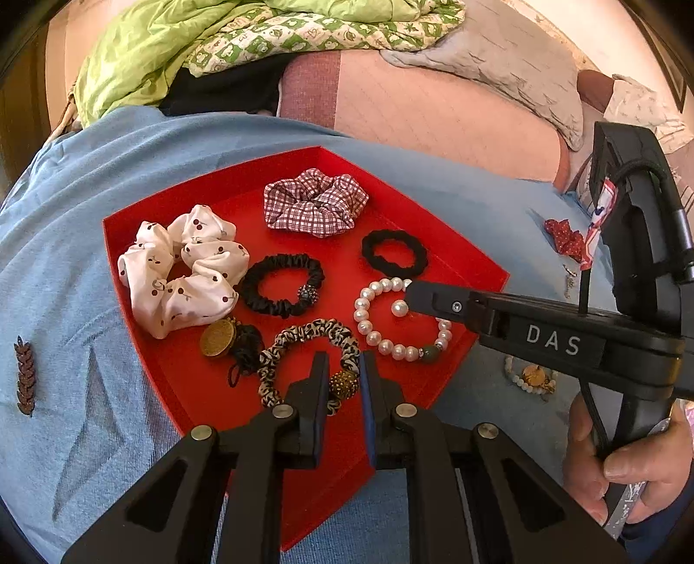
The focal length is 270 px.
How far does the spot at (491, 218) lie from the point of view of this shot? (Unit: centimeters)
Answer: 31.6 cm.
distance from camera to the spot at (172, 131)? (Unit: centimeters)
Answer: 26.0 cm.
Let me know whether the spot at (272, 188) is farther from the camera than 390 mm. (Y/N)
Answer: N.
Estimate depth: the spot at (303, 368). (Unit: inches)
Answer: 5.6 in.
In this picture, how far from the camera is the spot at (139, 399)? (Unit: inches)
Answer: 4.2 in.
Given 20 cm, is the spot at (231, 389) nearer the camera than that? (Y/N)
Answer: Y.
